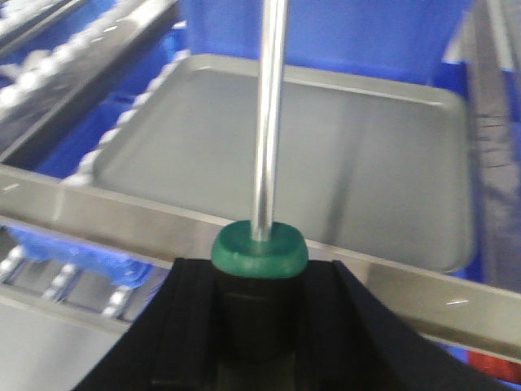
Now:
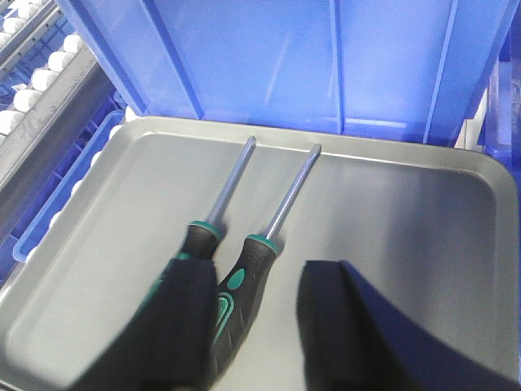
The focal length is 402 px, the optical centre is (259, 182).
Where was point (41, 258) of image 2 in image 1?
[126, 137]
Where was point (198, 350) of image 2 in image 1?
on the gripper
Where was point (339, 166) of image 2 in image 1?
[351, 96]
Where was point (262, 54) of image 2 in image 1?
[308, 6]
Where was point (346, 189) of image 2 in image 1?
[357, 108]
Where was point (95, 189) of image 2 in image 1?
[161, 101]
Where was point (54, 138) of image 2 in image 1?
[116, 69]
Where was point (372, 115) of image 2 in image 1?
[376, 60]
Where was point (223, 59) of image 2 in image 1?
hidden
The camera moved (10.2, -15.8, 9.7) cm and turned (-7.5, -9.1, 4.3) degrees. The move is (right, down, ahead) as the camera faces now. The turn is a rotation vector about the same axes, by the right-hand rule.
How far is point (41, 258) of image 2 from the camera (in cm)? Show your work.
Match in image 1: (126, 137)
Lens distortion: small
With the camera's turn undone = (126, 137) rotated by (7.5, 9.1, -4.3) degrees = (187, 93)
Shift in y = 93 - 258 = -165 px
Pixels from centre = 93 - 182 = -89 px
Depth = (focal length · move down - pixels from centre · move ahead) / shift = (402 · (-15.8) - (-89) · 9.7) / (-165) = (-6351.6 - (-863.3)) / (-165) = -5488.3 / (-165) = 33.3 cm
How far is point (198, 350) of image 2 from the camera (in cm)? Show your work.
Match in image 1: it moves with the camera, so can't triangulate
Depth by eye ≈ 7.1 cm
